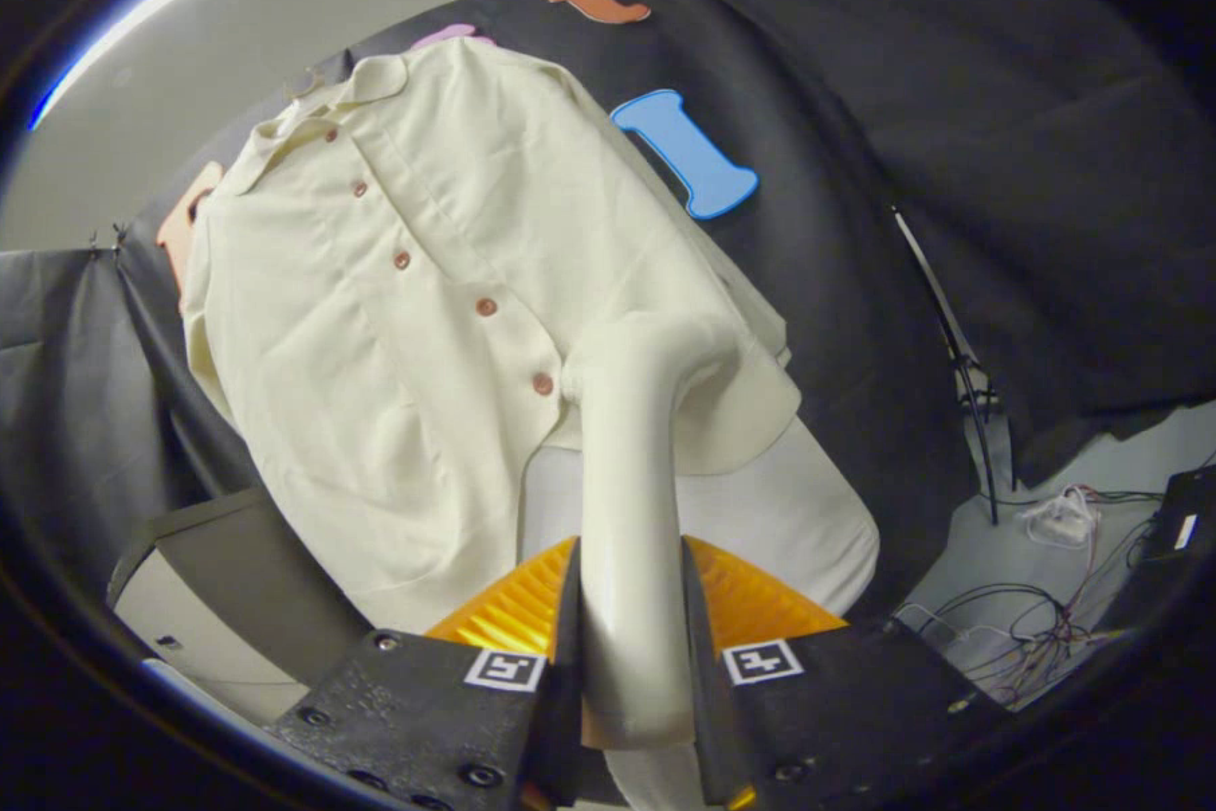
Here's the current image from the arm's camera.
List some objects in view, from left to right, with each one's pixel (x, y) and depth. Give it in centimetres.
- cream button-up shirt: [389, 286], 28.8 cm
- blue bone-shaped cutout: [714, 185], 70.5 cm

